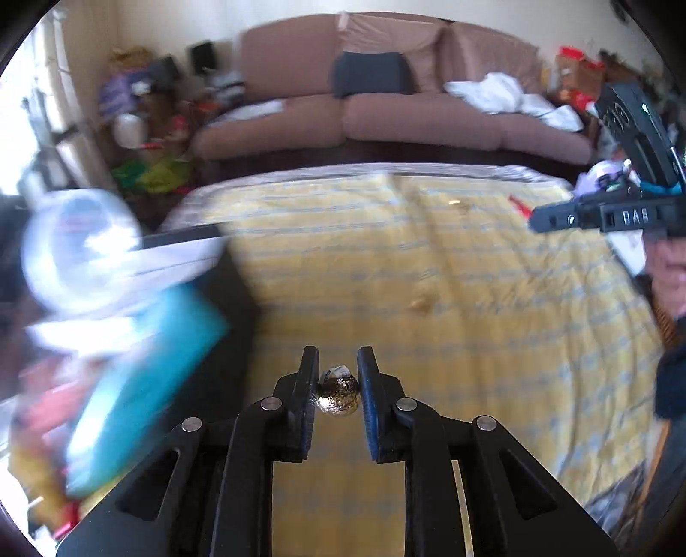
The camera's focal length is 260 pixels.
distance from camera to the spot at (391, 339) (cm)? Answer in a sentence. The depth of the spot at (391, 339) is 24.9 cm.
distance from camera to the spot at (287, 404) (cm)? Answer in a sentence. The depth of the spot at (287, 404) is 8.1 cm.
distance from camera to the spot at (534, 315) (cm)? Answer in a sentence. The depth of the spot at (534, 315) is 24.1 cm.
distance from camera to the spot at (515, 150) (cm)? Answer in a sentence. The depth of the spot at (515, 150) is 81.7 cm.
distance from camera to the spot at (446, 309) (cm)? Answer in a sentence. The depth of the spot at (446, 309) is 26.1 cm.
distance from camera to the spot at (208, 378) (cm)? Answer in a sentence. The depth of the spot at (208, 378) is 16.2 cm.
